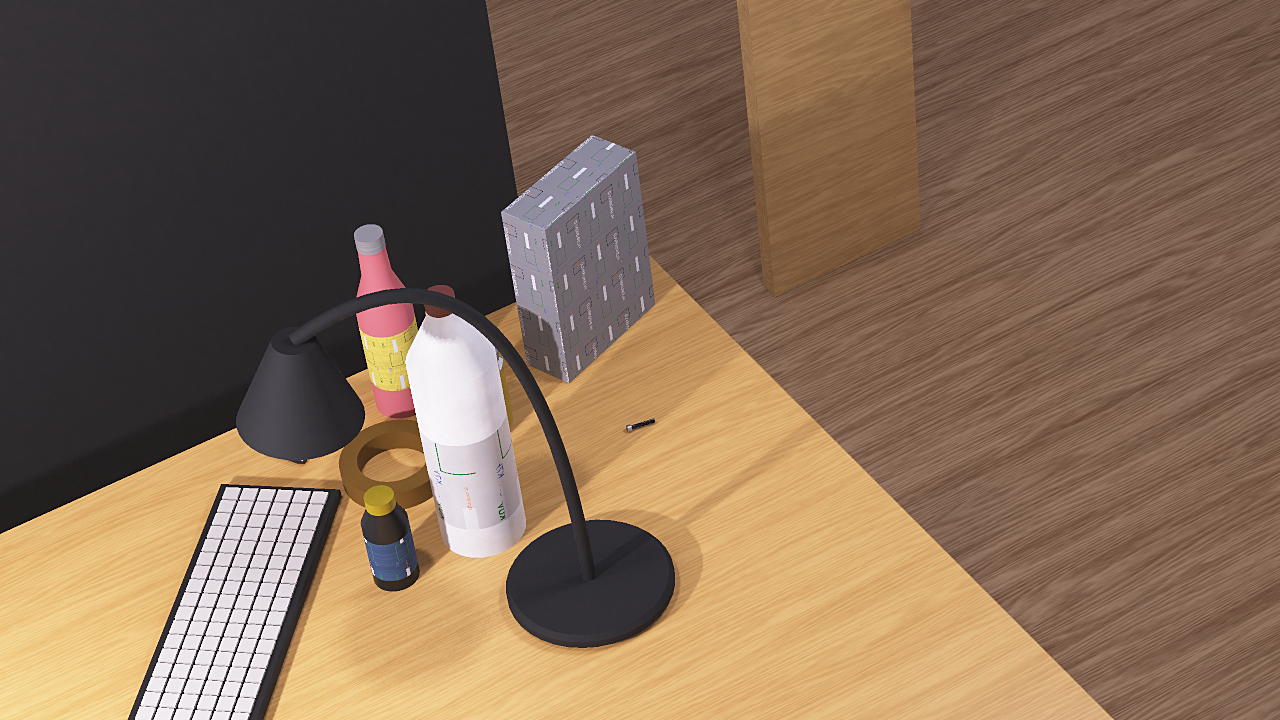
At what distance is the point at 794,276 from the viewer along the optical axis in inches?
175.24

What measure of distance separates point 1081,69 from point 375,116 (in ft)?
6.016

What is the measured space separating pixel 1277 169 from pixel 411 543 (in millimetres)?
2231

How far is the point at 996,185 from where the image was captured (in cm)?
461.5

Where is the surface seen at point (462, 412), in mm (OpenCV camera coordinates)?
(-171, 51, 2714)

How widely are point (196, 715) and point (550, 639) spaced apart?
0.347 m

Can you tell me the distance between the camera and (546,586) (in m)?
2.779

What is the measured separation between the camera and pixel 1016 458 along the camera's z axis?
13.547 ft

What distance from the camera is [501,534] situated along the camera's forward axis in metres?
2.832

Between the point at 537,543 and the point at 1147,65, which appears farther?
the point at 1147,65

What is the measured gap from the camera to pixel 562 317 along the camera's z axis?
9.753 feet

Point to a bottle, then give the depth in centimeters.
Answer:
(465, 434), 273.3 centimeters

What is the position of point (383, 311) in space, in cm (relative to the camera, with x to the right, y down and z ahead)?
(-26.6, -5.0, 292.1)

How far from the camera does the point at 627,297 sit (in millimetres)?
3062

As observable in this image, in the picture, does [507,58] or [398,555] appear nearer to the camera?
[398,555]

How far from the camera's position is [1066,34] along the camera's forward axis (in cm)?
491.2

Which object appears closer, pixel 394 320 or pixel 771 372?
pixel 394 320

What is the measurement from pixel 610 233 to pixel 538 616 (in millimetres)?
460
